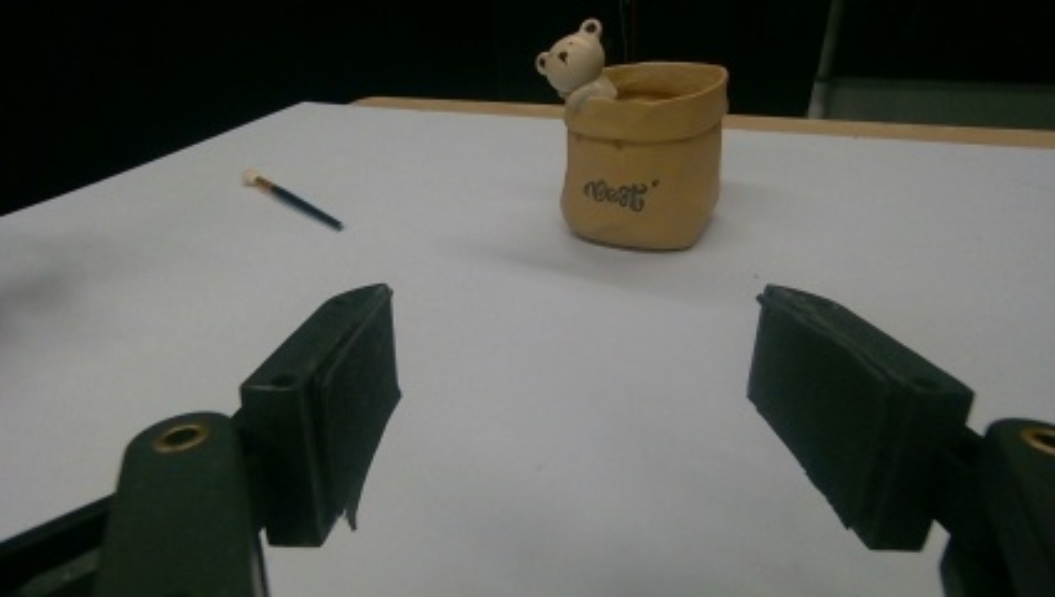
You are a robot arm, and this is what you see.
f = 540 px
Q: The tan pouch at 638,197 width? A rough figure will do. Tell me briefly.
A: It's about 7 cm across.
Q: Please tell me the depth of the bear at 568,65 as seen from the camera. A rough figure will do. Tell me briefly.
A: The bear at 568,65 sits about 24 cm away.
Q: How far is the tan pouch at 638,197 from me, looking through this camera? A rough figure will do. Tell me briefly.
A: I'd estimate 26 cm.
